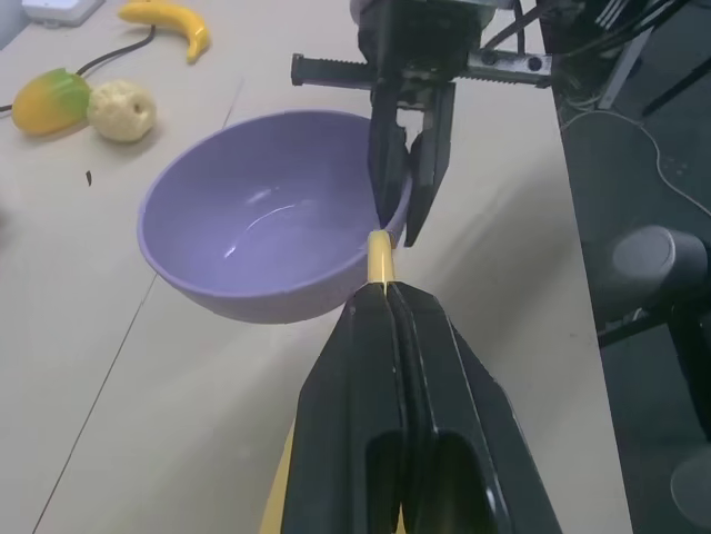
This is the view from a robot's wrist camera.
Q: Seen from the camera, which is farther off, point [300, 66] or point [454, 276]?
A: point [454, 276]
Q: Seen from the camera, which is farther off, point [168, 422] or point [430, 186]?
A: point [168, 422]
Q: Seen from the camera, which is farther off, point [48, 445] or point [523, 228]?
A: point [523, 228]
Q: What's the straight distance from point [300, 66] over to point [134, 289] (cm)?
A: 25.6
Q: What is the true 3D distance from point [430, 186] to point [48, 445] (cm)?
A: 31.7
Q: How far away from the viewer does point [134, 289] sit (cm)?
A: 37.4
